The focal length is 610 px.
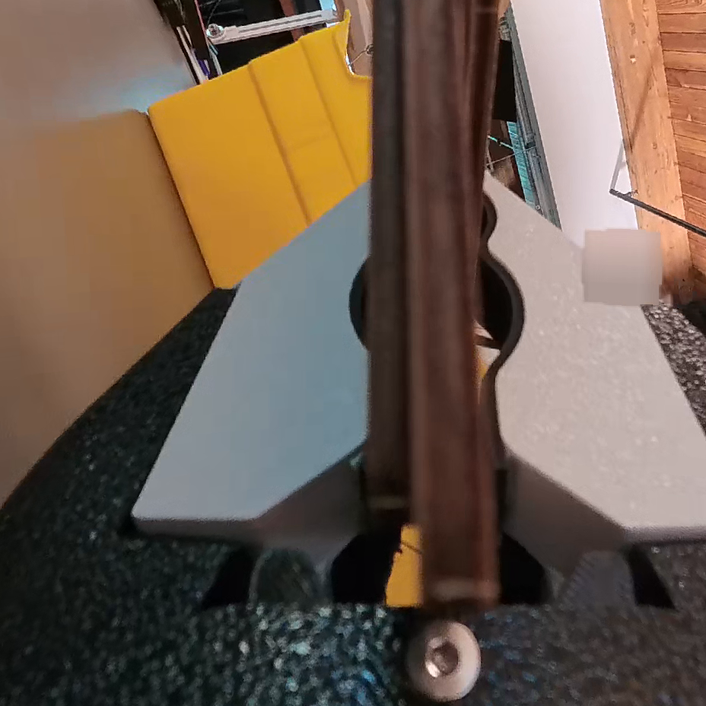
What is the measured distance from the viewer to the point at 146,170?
9.78 inches

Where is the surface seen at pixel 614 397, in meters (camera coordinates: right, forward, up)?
(0.034, 0.076, -0.005)

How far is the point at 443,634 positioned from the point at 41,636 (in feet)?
0.117

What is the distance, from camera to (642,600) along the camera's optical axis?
0.064 meters

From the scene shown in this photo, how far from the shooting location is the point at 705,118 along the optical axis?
371.3 centimetres

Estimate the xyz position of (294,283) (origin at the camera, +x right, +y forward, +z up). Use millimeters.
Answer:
(-9, 99, 12)

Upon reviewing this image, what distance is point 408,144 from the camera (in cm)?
6.0

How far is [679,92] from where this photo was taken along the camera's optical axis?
3.845 metres

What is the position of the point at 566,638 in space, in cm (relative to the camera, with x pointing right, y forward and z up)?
(1.8, 5.5, -2.3)

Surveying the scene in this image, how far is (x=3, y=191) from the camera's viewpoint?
13.2 cm

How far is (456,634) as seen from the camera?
0.186 ft

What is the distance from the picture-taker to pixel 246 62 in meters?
2.485

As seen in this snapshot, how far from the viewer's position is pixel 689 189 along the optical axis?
4283 mm
